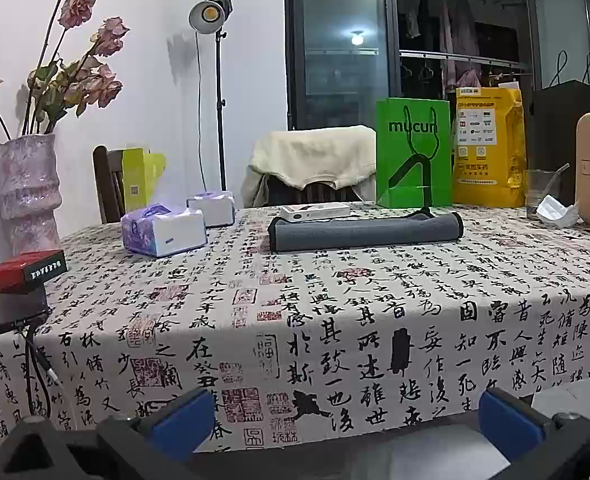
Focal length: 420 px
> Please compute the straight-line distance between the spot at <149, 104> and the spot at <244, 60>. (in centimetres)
73.8 centimetres
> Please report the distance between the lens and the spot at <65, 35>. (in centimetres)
91.1 centimetres
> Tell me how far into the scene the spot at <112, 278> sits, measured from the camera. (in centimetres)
52.8 centimetres
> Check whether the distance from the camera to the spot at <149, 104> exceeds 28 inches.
Yes
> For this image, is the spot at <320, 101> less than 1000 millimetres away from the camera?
No
